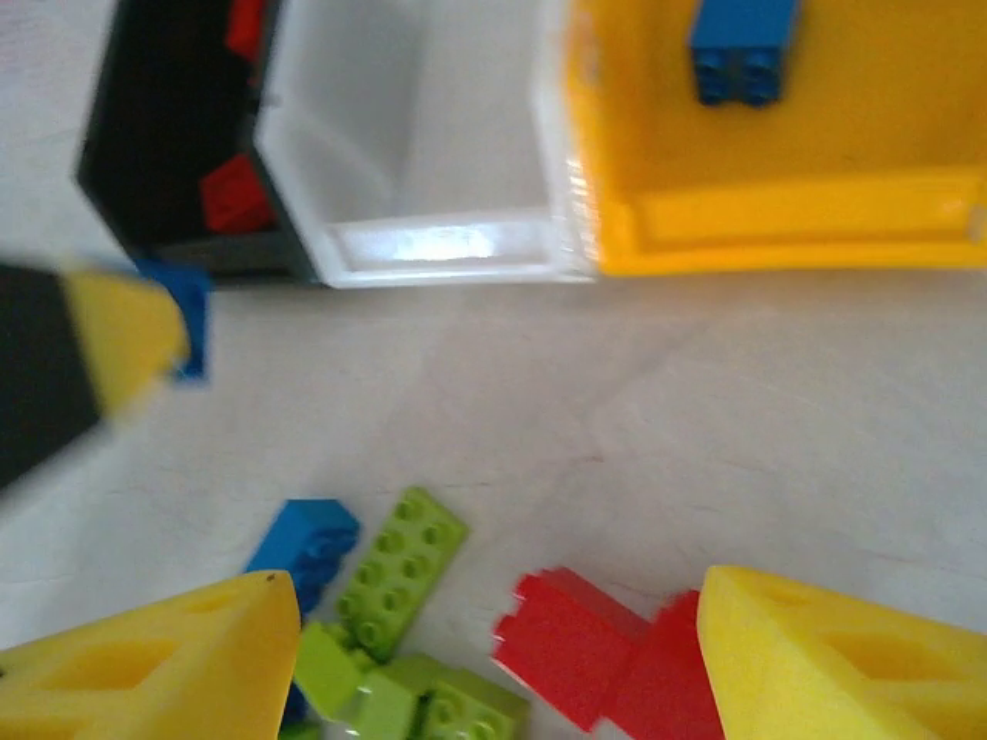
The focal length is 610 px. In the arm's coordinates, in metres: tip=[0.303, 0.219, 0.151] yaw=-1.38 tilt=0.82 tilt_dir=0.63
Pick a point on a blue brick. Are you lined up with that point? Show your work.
Blue brick: at (742, 37)
Going straight down, the gripper lands at: (658, 560)
Offset right in the picture ≈ 0.049 m
Offset up in the picture ≈ 0.166 m
Picture right, in the arm's axes = (cos(yaw), sin(yaw)) = (cos(-1.38), sin(-1.38)) = (0.190, -0.982)
Picture up, in the arm's axes = (-sin(yaw), cos(yaw)) = (0.982, 0.190)
Move = offset right × picture right + offset up × picture up = 0.049 × (0.190, -0.982) + 0.166 × (0.982, 0.190) = (0.172, -0.017) m
Target = tip + move = (0.303, 0.219) + (0.172, -0.017) = (0.475, 0.202) m
Distance to move = √(0.172² + (-0.017)²) = 0.173 m
Lined up (within 0.02 m)? 0.173 ≥ 0.02, so no
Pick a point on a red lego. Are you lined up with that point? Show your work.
Red lego: at (566, 643)
Going straight down, the gripper lands at: (658, 560)
Offset right in the picture ≈ -0.025 m
Offset up in the picture ≈ -0.024 m
Picture right, in the arm's axes = (cos(yaw), sin(yaw)) = (cos(-1.38), sin(-1.38)) = (0.190, -0.982)
Picture up, in the arm's axes = (-sin(yaw), cos(yaw)) = (0.982, 0.190)
Move = offset right × picture right + offset up × picture up = -0.025 × (0.190, -0.982) + (-0.024) × (0.982, 0.190) = (-0.028, 0.020) m
Target = tip + move = (0.303, 0.219) + (-0.028, 0.020) = (0.275, 0.239) m
Distance to move = √((-0.028)² + 0.020²) = 0.034 m
Lined up (within 0.02 m)? 0.034 ≥ 0.02, so no
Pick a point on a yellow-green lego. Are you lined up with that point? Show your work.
Yellow-green lego: at (403, 566)
Going straight down, the gripper lands at: (658, 560)
Offset right in the picture ≈ -0.097 m
Offset up in the picture ≈ -0.002 m
Picture right, in the arm's axes = (cos(yaw), sin(yaw)) = (cos(-1.38), sin(-1.38)) = (0.190, -0.982)
Picture up, in the arm's axes = (-sin(yaw), cos(yaw)) = (0.982, 0.190)
Move = offset right × picture right + offset up × picture up = -0.097 × (0.190, -0.982) + (-0.002) × (0.982, 0.190) = (-0.020, 0.095) m
Target = tip + move = (0.303, 0.219) + (-0.020, 0.095) = (0.283, 0.314) m
Distance to move = √((-0.020)² + 0.095²) = 0.097 m
Lined up (within 0.02 m)? 0.097 ≥ 0.02, so no
